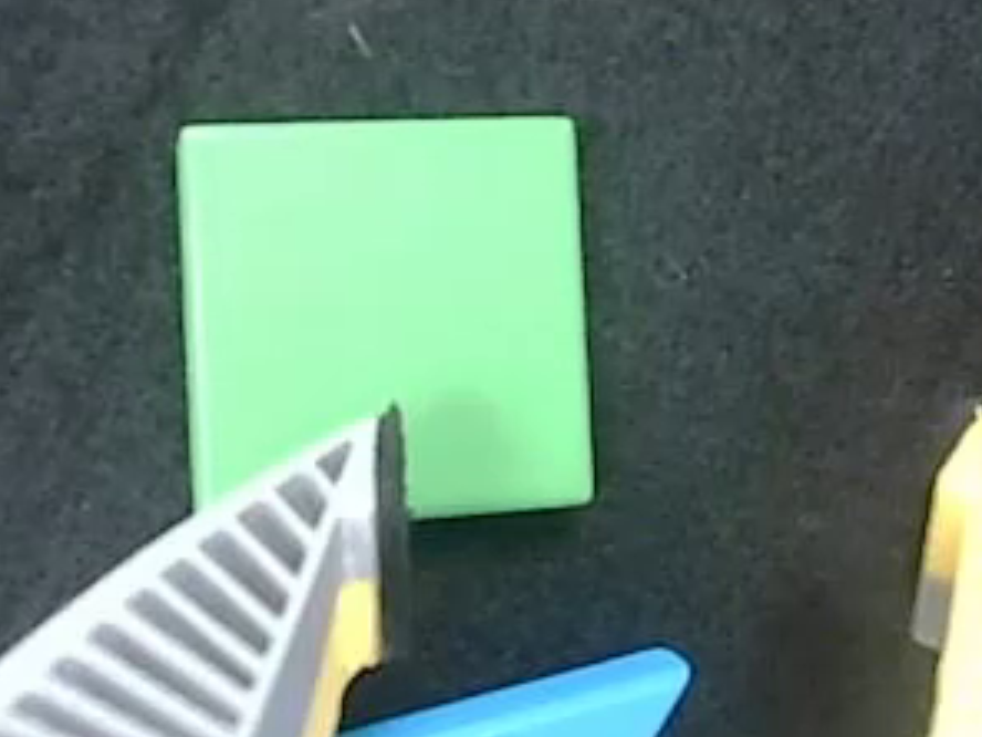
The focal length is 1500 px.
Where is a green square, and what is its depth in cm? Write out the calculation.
Pixel: (373, 260)
Edge pixels: (188, 326), (582, 309)
Size in pixels = √((582 - 188)² + (326 - 309)²) = 394 px
Actual size ≈ 3.4 cm
Depth = focal length · actual size / size in pixels = 1500 · 3.4 / 394 = 12.9 cm
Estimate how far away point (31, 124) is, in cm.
13.2
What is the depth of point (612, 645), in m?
0.142
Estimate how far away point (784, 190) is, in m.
0.148
